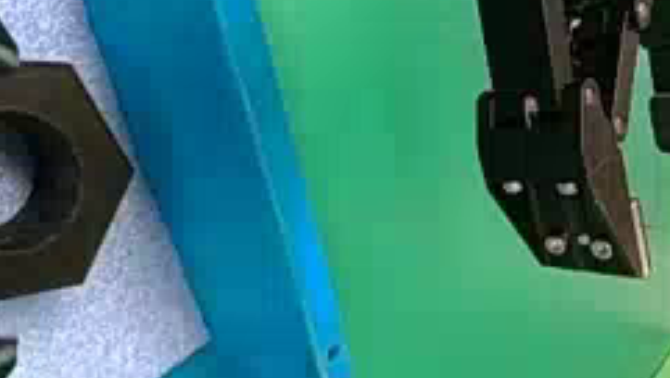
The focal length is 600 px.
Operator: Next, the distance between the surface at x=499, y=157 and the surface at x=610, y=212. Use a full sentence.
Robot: The Euclidean distance from the surface at x=499, y=157 to the surface at x=610, y=212 measures 27 mm.
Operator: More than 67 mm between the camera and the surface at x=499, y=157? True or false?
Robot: true
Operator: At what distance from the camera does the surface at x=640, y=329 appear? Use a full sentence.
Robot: The surface at x=640, y=329 has a depth from the camera of 834 mm.
